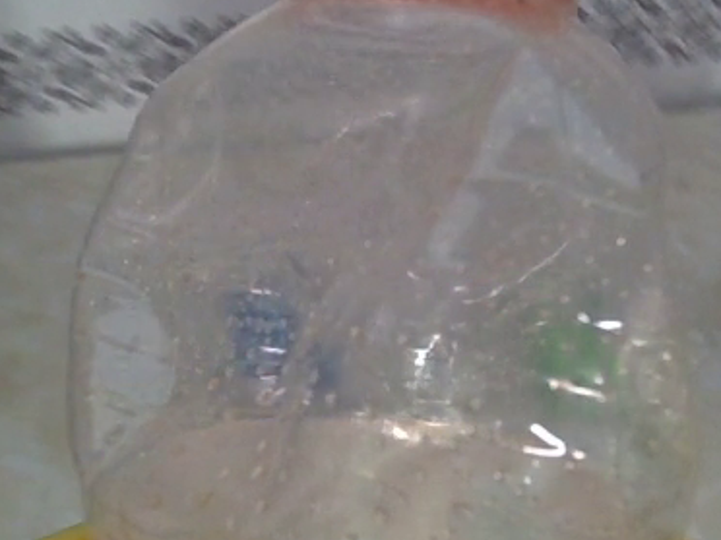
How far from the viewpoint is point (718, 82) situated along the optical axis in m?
0.646

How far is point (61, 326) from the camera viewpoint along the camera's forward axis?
0.502 m

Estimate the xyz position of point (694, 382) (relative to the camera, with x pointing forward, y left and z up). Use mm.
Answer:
(483, -214, -72)

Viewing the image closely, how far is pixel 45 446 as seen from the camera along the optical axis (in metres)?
0.451

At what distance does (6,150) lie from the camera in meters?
0.594

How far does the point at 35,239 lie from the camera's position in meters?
0.545

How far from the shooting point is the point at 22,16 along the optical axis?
20.06 inches

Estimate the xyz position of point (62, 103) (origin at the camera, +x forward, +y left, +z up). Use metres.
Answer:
(0.567, 0.221, 0.124)

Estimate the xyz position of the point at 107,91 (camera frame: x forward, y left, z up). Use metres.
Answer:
(0.565, 0.187, 0.132)

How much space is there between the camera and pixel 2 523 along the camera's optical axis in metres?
0.423

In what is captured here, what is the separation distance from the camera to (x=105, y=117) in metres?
0.583

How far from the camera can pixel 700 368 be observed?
48.9 centimetres
